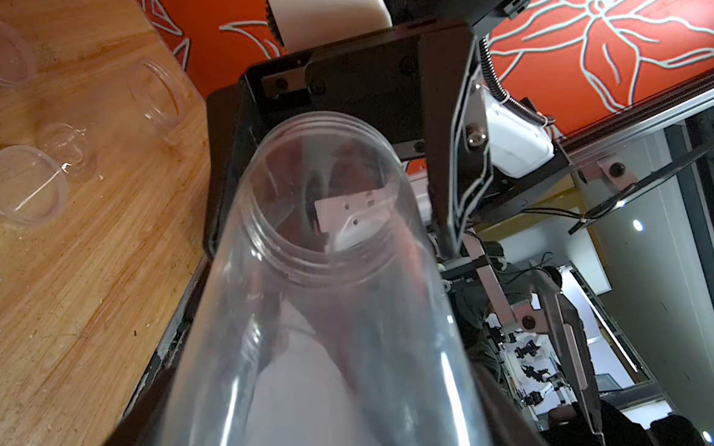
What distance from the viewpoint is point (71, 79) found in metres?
0.402

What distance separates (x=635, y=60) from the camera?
72.9cm

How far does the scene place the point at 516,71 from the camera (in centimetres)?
73.4

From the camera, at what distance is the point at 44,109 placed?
35.8cm

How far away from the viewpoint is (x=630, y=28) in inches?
27.54

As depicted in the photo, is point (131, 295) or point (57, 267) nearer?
point (57, 267)

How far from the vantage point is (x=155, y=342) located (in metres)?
0.400

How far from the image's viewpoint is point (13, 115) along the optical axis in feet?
1.074

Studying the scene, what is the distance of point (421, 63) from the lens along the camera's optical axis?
6.21 inches

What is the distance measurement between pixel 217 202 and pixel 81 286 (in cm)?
28.3

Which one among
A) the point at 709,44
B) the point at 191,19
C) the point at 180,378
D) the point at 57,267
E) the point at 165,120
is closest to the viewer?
the point at 180,378

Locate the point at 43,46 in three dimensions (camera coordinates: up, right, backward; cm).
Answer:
(17.2, -33.0, -37.9)

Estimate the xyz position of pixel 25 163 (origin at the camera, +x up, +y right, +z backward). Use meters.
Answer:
(0.047, -0.287, -0.324)

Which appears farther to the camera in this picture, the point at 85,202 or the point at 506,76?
the point at 506,76

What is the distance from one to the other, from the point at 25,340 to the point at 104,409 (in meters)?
0.082

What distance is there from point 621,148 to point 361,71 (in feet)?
2.552

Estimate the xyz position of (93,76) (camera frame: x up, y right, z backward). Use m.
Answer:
(0.160, -0.309, -0.433)

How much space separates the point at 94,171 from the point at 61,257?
100 millimetres

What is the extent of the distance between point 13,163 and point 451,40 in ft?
1.191

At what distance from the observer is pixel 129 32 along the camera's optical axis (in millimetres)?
526

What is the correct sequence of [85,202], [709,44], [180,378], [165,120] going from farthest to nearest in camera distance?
[709,44]
[165,120]
[85,202]
[180,378]

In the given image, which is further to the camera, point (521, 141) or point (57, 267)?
point (521, 141)

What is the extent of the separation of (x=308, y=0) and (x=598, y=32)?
71.7 cm
